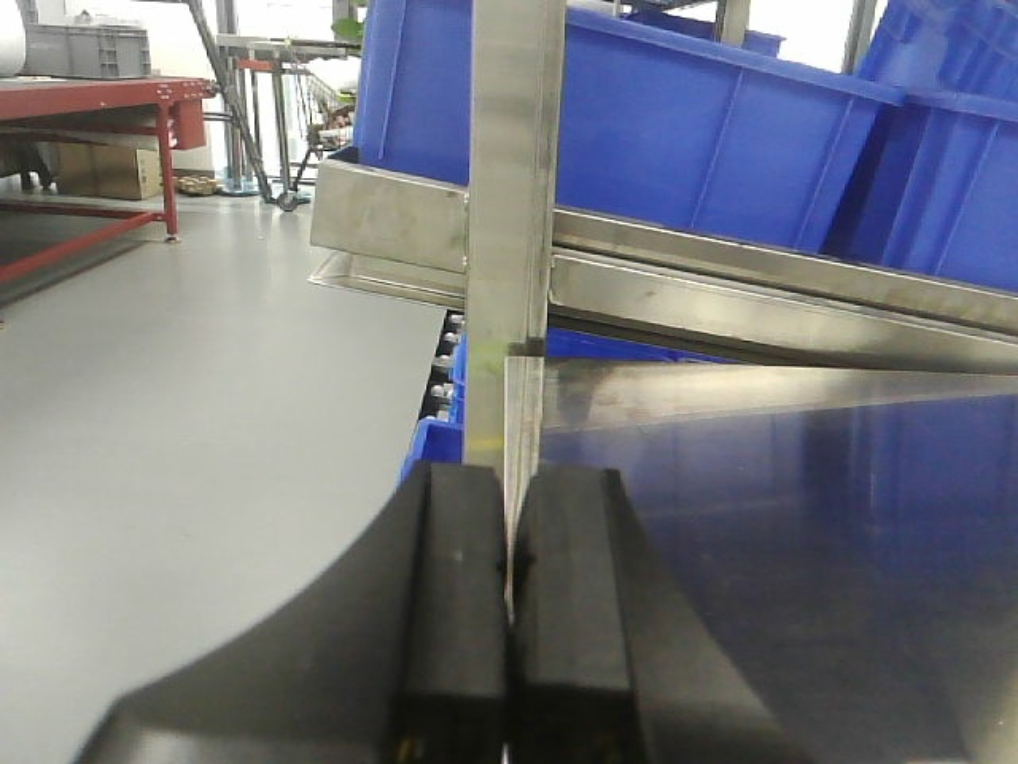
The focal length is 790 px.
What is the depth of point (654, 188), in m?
0.70
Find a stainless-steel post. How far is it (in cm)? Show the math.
Pixel: (517, 35)
Edges: (469, 235), (550, 237)
Apparent size = √((550 - 469)² + (237 - 235)²) = 81 px
True size ≈ 5.8 cm
Distance from the camera = focal length × true size / apparent size = 790 × 5.8 / 81 = 56.6 cm
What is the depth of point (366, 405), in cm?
211.5
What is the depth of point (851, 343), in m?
0.61
